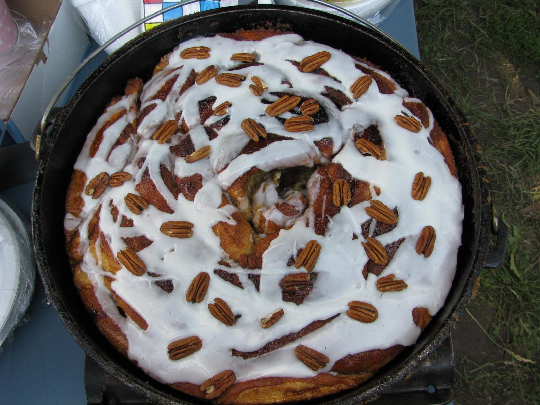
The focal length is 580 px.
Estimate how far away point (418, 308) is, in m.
0.465
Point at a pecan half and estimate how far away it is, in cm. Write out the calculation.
Position in the image: (282, 105)
Opposite edges: (266, 113), (299, 97)
Size in pixels = √((299 - 266)² + (113 - 97)²) = 37 px
Real size ≈ 3.0 cm
Depth = focal length · real size / size in pixels = 580 · 3.0 / 37 = 47.0 cm
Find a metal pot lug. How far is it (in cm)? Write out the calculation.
Position in the image: (500, 243)
Opposite edges: (494, 206), (494, 268)
Size in pixels = 268 - 206 = 62 px
Real size ≈ 5.1 cm
Depth = focal length · real size / size in pixels = 580 · 5.1 / 62 = 47.7 cm
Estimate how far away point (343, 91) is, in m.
0.504
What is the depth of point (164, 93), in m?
0.515
